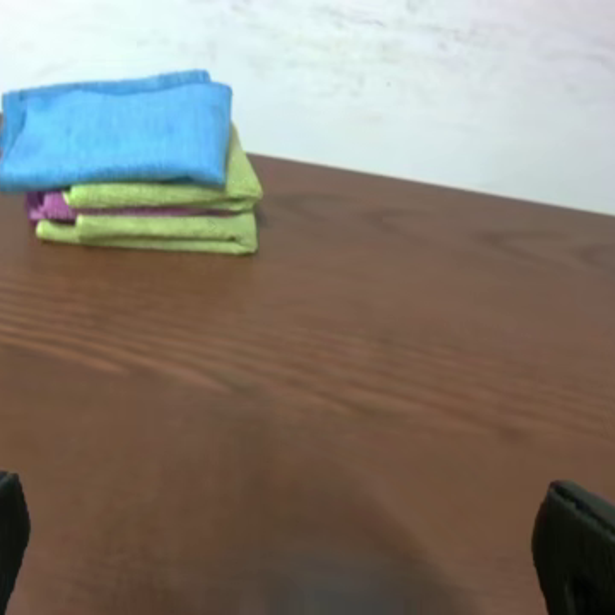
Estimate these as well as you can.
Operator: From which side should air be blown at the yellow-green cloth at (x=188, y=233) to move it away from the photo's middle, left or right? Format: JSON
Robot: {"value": "right"}
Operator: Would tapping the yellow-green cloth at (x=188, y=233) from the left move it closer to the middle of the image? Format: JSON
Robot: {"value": "yes"}
